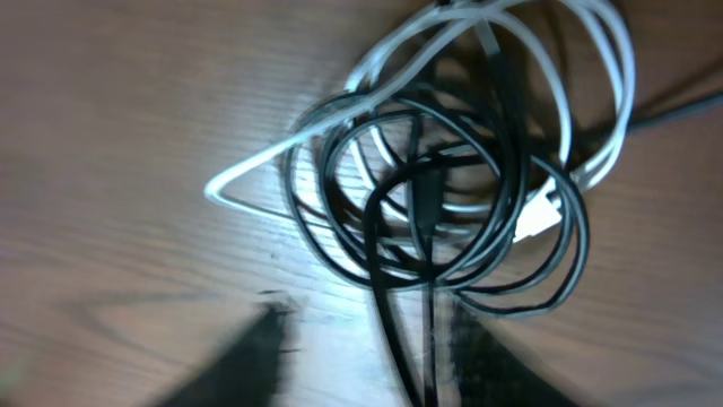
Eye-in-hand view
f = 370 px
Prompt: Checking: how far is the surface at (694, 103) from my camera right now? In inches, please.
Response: Around 5.3 in.

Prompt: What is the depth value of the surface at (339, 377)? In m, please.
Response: Around 0.233 m.

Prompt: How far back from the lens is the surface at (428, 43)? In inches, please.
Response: Around 5.4 in.

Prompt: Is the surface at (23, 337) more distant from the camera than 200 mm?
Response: Yes.

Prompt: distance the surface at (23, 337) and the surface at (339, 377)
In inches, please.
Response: Around 9.0 in.

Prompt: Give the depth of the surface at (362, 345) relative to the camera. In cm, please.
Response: Around 21.6 cm.

